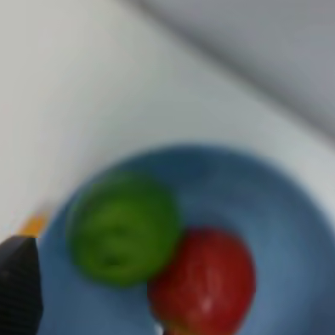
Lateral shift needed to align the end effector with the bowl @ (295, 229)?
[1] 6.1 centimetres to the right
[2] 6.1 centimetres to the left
[1]
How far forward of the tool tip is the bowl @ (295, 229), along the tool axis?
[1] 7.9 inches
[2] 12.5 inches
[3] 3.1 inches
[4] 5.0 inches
[1]
